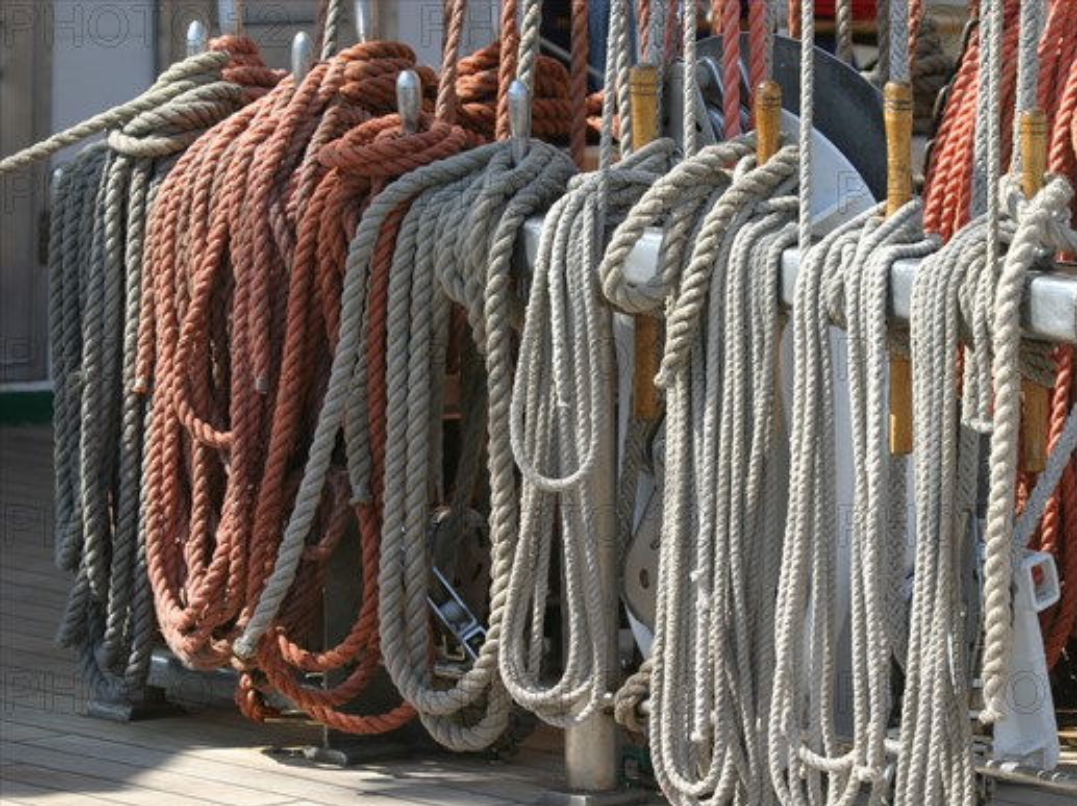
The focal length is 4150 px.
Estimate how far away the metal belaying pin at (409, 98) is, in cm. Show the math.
Edges: (408, 69), (408, 134)
Actual size ≈ 11.5 cm
Size in the image = 134 - 69 = 65 px
Depth = focal length * actual size / size in the image = 4150 * 11.5 / 65 = 734.2 cm
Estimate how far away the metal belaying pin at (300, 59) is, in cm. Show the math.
Edges: (300, 30), (300, 82)
Actual size ≈ 9.7 cm
Size in the image = 82 - 30 = 52 px
Depth = focal length * actual size / size in the image = 4150 * 9.7 / 52 = 774.1 cm
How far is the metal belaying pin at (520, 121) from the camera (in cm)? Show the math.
Edges: (519, 78), (519, 162)
Actual size ≈ 14.5 cm
Size in the image = 162 - 78 = 84 px
Depth = focal length * actual size / size in the image = 4150 * 14.5 / 84 = 716.4 cm
